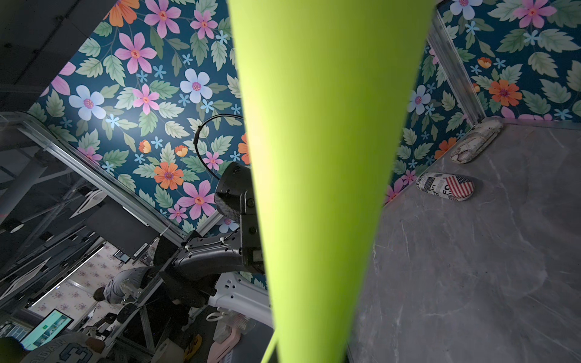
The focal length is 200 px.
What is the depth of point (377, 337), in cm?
46.8
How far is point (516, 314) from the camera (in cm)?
34.3
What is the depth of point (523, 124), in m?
0.57
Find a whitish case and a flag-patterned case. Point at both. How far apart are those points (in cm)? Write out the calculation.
Whitish case: at (476, 142), depth ~ 59.2 cm
Flag-patterned case: at (446, 185), depth ~ 56.8 cm
Offset in the image plane ~ 15.7 cm
Depth offset = 59.2 - 56.8 = 2.4 cm
Distance = sqrt(offset in the image plane**2 + depth offset**2) = sqrt(15.7**2 + 2.4**2) = 15.9 cm
